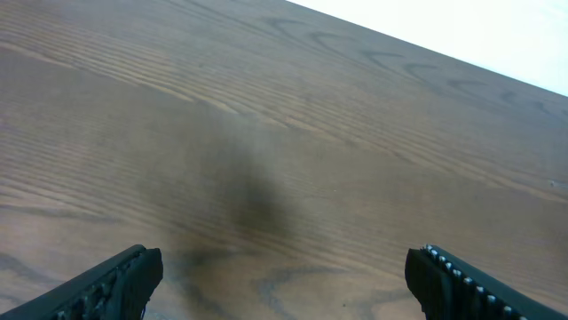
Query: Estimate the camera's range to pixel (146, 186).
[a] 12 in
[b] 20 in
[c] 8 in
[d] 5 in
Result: a
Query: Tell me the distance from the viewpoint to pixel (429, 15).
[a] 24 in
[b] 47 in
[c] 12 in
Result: a
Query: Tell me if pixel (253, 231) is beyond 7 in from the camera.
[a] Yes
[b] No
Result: a
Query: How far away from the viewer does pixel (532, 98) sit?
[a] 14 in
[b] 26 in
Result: b
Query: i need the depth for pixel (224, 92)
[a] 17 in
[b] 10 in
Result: a
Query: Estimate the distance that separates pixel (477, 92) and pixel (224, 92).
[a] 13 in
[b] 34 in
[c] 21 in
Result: c
